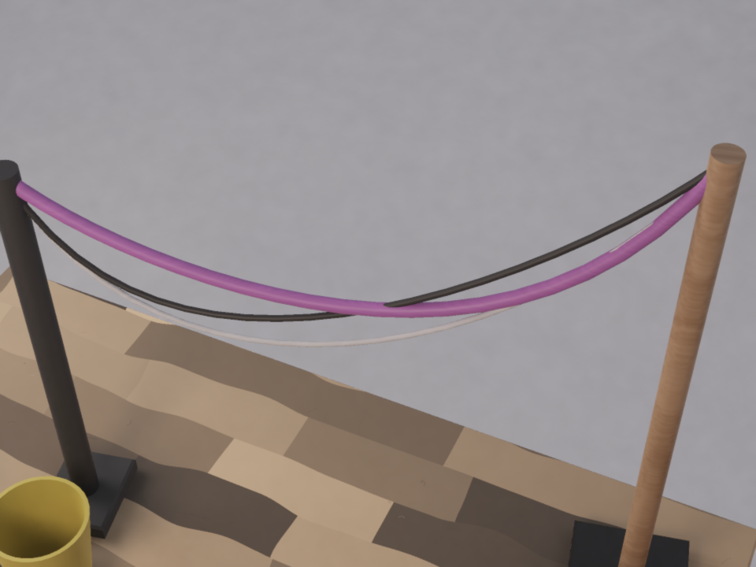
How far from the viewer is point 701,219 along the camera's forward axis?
2.198 feet

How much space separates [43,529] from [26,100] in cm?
192.8

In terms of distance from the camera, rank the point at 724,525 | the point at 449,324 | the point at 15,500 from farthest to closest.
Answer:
the point at 724,525, the point at 15,500, the point at 449,324

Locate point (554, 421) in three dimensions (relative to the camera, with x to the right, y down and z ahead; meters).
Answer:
(0.288, 0.225, 2.040)

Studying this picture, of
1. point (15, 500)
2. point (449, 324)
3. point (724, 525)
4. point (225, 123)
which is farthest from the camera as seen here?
point (225, 123)

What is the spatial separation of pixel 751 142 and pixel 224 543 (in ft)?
6.253

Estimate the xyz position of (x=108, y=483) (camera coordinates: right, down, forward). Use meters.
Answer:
(-0.213, 0.158, 0.992)

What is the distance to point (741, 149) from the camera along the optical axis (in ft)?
2.126

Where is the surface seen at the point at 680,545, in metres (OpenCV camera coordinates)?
(0.228, 0.198, 0.947)

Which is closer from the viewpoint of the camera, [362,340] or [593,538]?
[362,340]

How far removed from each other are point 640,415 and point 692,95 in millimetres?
937

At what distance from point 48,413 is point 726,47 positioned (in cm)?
217.1

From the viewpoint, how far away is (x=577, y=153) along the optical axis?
2.557 metres

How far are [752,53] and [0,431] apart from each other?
7.254 ft

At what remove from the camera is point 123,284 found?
817mm

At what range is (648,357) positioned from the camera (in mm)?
2144

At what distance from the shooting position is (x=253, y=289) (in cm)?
78.9

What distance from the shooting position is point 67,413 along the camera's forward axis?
3.001ft

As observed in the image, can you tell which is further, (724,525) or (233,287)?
(724,525)

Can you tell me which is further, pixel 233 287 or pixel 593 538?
pixel 593 538

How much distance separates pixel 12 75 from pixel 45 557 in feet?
6.890

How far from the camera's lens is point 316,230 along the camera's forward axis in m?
2.388

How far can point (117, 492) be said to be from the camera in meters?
0.986
